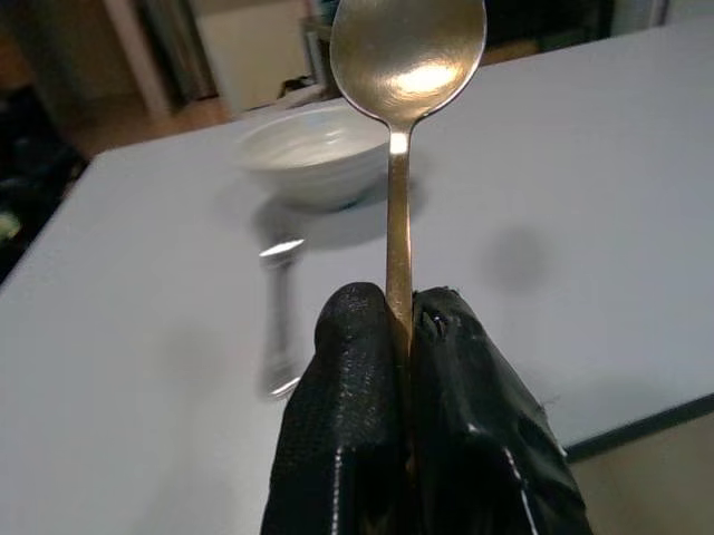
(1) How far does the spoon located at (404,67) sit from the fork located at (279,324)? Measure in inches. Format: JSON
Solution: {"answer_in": 7.8}
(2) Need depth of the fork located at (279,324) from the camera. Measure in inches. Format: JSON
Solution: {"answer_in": 11.5}
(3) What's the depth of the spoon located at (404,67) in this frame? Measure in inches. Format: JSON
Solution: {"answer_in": 5.1}
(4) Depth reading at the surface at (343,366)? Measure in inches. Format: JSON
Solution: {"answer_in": 2.7}
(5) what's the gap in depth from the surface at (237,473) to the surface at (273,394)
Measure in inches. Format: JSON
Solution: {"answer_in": 1.4}
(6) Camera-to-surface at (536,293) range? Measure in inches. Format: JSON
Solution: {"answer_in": 11.2}
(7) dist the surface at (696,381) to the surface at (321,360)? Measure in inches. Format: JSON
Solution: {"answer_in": 9.0}
